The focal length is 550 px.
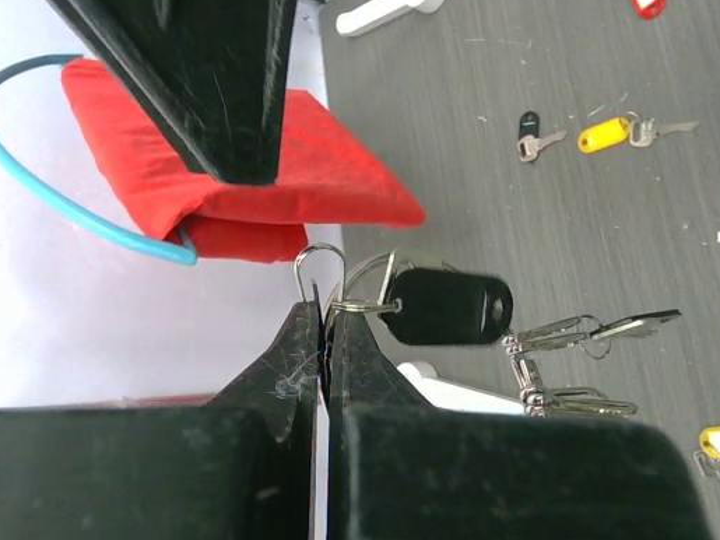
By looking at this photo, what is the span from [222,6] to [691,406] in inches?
18.06

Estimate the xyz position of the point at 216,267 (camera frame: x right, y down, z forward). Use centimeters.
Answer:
(-20.2, -0.3, 75.7)

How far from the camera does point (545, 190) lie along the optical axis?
21.12 inches

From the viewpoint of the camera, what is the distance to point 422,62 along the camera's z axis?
0.682 m

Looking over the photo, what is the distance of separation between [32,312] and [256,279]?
0.290 meters

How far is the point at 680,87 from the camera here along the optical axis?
432 millimetres

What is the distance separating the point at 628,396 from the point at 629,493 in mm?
496

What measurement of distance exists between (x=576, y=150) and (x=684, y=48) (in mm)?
114

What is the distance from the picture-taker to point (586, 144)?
19.65 inches

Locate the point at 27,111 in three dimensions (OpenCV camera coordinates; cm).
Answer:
(-41.9, -20.0, 65.7)

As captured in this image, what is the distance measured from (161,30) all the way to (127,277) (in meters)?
0.651

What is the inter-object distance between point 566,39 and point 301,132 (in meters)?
0.264

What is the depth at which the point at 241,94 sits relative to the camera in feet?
0.346

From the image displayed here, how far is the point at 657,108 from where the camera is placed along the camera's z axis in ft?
1.464

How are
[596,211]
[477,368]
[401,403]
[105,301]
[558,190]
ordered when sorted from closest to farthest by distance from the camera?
[401,403], [596,211], [558,190], [477,368], [105,301]

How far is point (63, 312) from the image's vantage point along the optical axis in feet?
2.107

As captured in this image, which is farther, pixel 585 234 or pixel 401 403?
pixel 585 234

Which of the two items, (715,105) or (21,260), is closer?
(715,105)

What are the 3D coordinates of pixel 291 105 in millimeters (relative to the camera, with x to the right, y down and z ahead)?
(-73, -174, 572)

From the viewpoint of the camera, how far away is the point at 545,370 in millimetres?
540

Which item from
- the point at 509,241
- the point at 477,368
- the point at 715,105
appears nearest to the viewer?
the point at 715,105

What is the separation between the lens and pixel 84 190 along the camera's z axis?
0.679m

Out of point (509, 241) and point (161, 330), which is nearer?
point (509, 241)
